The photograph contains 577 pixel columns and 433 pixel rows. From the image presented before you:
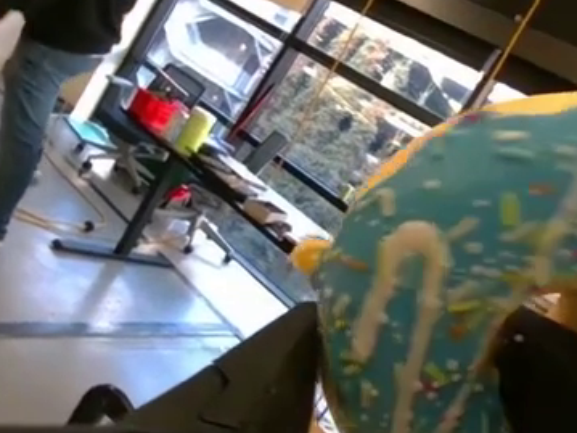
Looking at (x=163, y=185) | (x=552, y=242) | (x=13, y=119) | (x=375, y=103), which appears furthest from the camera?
(x=375, y=103)

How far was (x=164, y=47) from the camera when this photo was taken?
16.727ft

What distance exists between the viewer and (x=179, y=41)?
5016 millimetres

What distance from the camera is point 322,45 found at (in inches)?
172.68

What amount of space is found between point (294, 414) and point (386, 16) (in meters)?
4.429

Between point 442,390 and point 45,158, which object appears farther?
point 45,158

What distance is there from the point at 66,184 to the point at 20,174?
1.500 metres

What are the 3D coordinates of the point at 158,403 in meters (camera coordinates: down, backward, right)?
(0.023, -0.066, -0.016)

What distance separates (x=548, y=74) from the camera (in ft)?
10.992

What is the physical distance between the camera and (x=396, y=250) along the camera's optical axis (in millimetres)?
83

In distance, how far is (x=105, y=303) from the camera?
2753mm

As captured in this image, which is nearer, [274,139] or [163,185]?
[163,185]

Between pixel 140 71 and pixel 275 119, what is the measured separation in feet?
4.997

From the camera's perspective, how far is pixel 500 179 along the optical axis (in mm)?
77

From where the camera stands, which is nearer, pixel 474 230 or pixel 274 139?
pixel 474 230

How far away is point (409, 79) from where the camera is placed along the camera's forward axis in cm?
399.3

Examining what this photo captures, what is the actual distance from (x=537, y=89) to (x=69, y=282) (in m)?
3.090

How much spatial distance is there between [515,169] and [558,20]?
3.853 metres

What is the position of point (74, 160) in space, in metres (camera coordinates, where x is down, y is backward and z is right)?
(-0.439, -4.402, -1.666)

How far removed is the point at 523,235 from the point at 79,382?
227.6 cm

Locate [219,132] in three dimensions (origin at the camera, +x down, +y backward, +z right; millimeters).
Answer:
(-719, -4667, -574)

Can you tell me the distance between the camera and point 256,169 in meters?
4.286

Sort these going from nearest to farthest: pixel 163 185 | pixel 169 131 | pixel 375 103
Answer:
pixel 169 131 < pixel 163 185 < pixel 375 103
